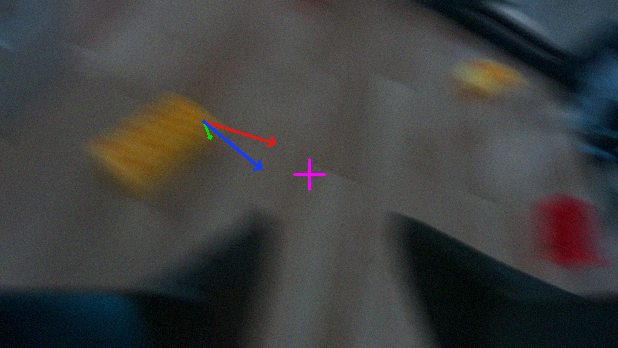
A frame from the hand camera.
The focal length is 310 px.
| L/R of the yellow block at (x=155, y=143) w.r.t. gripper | left |
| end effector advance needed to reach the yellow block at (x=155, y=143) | 8 centimeters |
